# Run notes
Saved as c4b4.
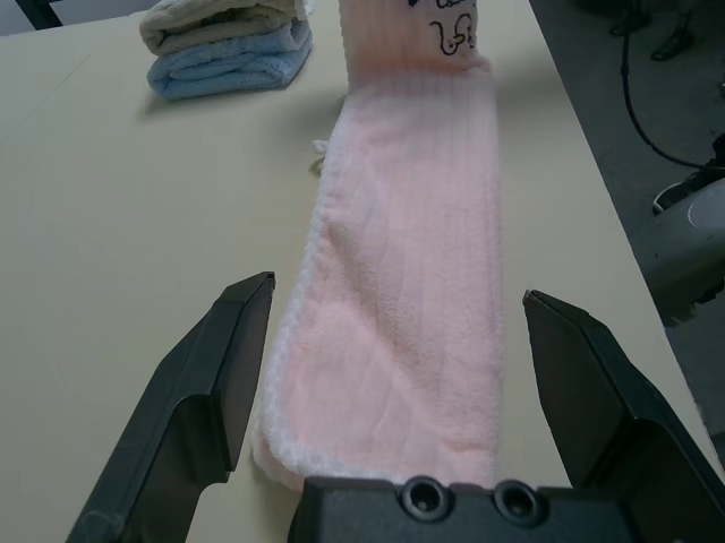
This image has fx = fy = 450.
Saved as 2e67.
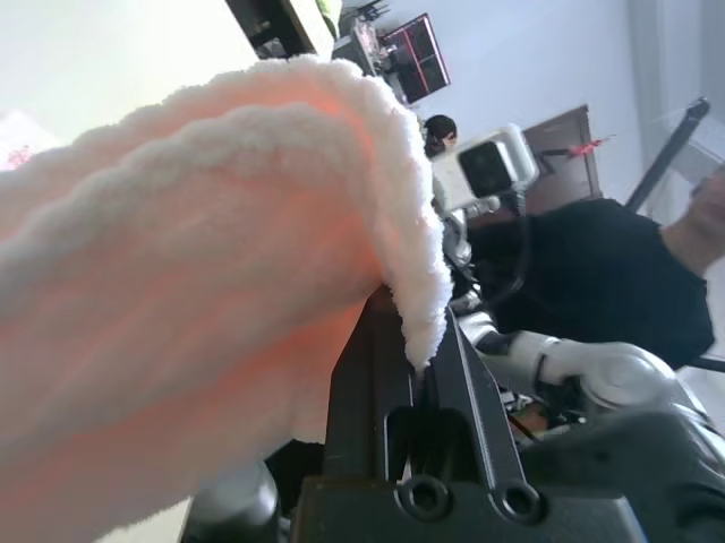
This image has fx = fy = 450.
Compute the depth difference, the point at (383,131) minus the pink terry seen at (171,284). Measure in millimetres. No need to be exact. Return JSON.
{"result_mm": -35}

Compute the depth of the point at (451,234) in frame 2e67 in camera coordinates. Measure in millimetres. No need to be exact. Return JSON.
{"result_mm": 389}

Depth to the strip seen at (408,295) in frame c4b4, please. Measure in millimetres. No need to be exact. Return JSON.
{"result_mm": 232}

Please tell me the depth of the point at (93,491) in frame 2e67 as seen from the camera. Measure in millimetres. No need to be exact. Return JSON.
{"result_mm": 194}

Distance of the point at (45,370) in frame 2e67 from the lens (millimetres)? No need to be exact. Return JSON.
{"result_mm": 173}

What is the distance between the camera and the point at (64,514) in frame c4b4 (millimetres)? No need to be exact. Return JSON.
{"result_mm": 193}

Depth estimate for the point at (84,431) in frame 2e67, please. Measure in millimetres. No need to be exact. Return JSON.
{"result_mm": 191}

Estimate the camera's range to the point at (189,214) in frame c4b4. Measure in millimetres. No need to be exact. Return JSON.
{"result_mm": 333}

